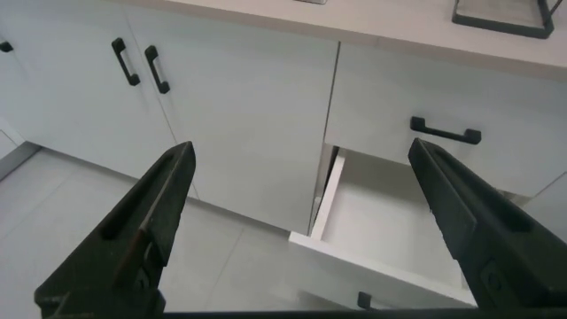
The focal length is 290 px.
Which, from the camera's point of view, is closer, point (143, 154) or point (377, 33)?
point (377, 33)

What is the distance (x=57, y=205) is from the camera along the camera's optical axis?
1120 mm

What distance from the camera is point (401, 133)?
507 mm

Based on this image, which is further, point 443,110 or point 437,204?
point 443,110

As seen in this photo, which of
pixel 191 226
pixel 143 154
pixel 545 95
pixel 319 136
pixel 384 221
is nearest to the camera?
pixel 545 95

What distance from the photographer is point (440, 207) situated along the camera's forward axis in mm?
106

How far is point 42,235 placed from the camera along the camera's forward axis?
1.045 metres

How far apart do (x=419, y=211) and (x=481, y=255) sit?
26.46 inches

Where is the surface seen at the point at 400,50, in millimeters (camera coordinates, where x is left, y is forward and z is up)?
(-162, 391, 148)

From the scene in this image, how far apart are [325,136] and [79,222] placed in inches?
39.54

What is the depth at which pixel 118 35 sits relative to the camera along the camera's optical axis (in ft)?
1.879

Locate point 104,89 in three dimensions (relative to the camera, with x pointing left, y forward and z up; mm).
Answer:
(433, 722, 176)

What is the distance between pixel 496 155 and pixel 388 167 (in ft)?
0.997

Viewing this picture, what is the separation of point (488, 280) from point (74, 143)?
1.220 meters

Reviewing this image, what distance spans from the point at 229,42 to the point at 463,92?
1.222ft

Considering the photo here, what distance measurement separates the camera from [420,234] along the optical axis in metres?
0.654

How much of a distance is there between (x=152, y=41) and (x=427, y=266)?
709 mm

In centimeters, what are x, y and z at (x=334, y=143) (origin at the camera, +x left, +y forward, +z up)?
(-10.8, 58.7, 3.5)

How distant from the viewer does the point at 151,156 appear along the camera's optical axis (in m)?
0.887

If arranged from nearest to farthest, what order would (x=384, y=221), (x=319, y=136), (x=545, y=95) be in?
1. (x=545, y=95)
2. (x=319, y=136)
3. (x=384, y=221)

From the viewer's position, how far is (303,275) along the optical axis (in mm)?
538

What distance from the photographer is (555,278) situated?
64 millimetres

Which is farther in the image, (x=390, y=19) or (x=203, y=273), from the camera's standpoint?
(x=203, y=273)
